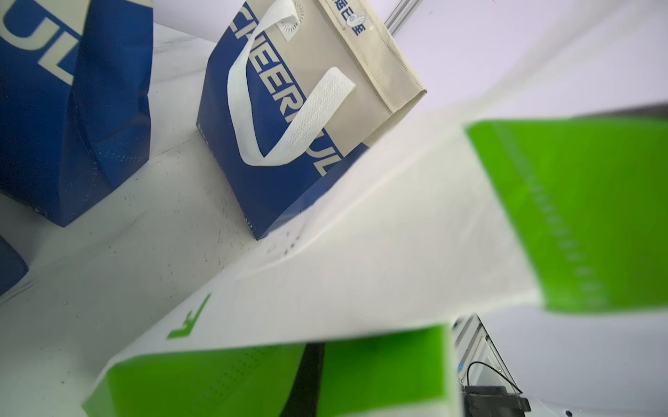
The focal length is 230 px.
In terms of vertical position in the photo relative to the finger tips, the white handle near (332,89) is further up.
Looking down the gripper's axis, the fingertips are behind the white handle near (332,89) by 0.16 meters.
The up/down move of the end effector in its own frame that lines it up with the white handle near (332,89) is 0.08 meters up.
